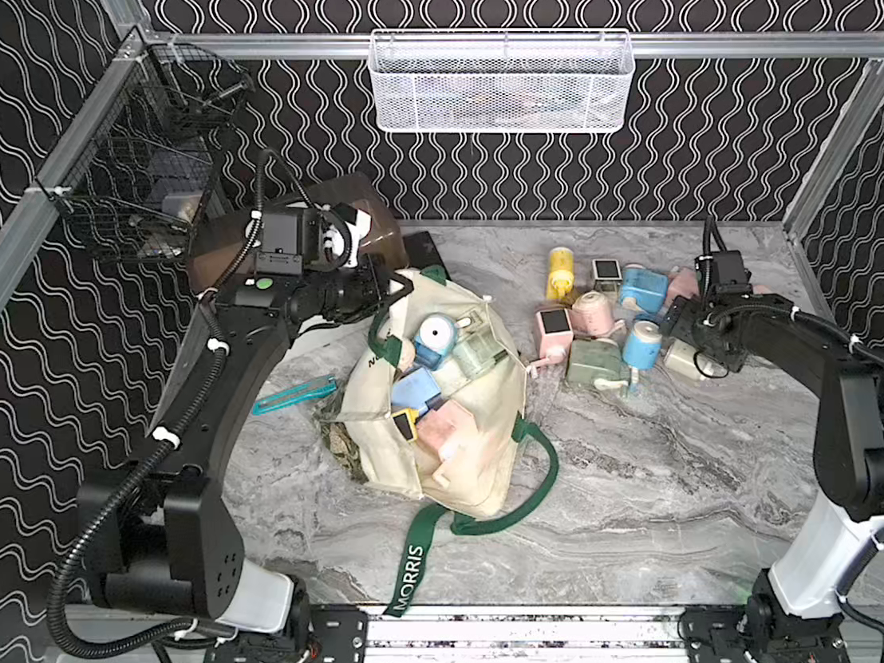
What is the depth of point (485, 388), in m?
0.994
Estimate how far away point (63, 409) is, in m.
0.784
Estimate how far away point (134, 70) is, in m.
0.889
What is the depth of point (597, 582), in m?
0.807
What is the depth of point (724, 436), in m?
0.943
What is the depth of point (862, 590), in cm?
80.1
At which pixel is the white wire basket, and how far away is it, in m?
(587, 88), 0.883 m
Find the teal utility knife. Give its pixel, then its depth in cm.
(328, 384), 98.1 cm
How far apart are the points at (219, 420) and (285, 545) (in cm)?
45.0
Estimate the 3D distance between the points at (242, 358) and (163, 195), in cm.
45.7
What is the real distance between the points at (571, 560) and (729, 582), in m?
0.213
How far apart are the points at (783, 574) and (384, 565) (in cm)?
49.9
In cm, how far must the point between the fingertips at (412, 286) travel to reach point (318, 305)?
16.3
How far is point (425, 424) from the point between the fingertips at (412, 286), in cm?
22.4
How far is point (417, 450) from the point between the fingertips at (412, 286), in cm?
25.9
